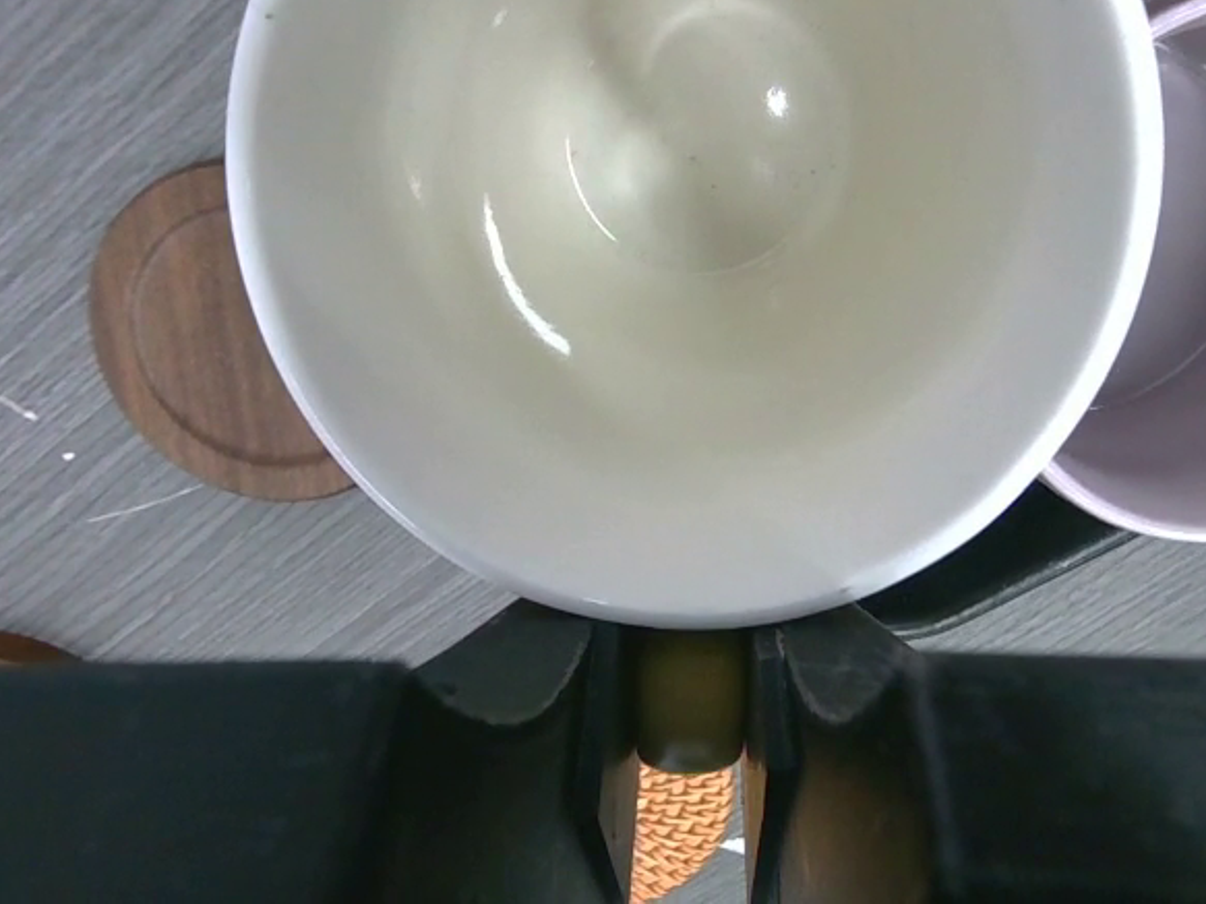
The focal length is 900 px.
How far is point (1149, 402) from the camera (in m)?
0.222
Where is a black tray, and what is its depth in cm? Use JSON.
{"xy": [1041, 540], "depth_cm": 23.3}
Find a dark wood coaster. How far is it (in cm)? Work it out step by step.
Pixel: (195, 381)
Edges: (134, 201), (255, 498)
Apparent size = sqrt((255 - 134)^2 + (498 - 201)^2) = 321 px
Physical size: about 8.0 cm
Depth = focal length * physical size / apparent size = 900 * 8.0 / 321 = 22.4 cm
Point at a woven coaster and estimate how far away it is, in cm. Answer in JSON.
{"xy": [681, 801], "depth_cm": 27.3}
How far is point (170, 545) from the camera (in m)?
0.253
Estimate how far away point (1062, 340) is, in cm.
8.5
